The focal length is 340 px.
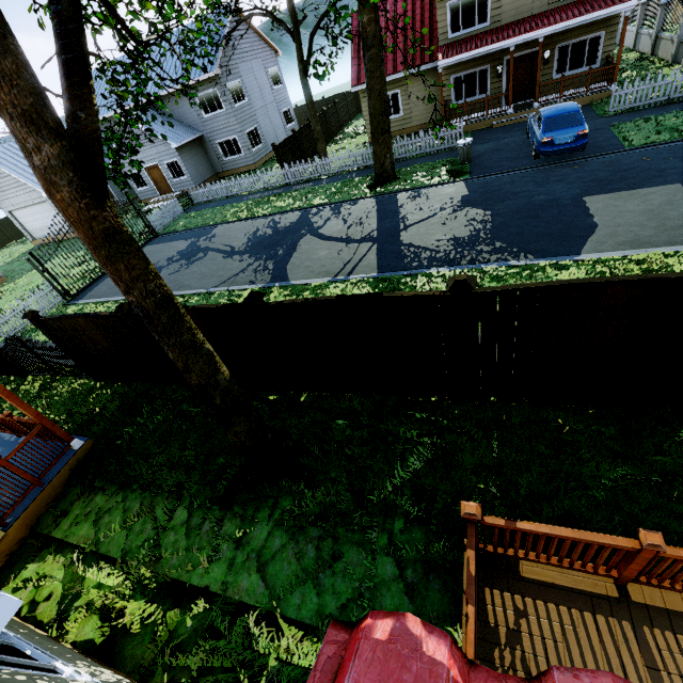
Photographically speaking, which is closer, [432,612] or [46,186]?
[46,186]

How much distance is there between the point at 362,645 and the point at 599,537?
2774mm

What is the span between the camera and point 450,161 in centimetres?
1630

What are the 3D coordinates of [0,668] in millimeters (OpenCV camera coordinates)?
(-2806, 2692, 2811)

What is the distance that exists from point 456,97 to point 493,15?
11.7 feet

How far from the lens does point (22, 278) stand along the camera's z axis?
2144cm

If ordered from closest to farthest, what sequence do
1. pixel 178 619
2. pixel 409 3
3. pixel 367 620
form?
1. pixel 367 620
2. pixel 178 619
3. pixel 409 3

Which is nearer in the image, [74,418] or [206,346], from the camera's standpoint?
[206,346]

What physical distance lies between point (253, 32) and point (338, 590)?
119ft

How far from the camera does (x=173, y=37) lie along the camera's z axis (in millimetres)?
26156

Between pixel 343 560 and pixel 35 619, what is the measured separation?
501cm

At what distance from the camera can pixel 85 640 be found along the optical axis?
493 cm

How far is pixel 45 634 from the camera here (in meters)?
5.05

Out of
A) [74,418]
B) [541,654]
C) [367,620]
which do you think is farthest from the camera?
[74,418]

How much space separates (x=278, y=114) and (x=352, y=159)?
13908 mm

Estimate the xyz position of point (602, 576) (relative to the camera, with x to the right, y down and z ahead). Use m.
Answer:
(2.49, 2.24, 3.25)

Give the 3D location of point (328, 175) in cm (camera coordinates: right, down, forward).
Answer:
(-79, -980, 2017)

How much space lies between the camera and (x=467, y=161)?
15453 millimetres

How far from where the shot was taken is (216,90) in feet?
78.6

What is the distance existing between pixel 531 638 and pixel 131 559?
582cm

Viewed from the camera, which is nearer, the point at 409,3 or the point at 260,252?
the point at 260,252

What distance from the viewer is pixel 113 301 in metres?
15.1

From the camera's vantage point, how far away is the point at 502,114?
59.2 ft
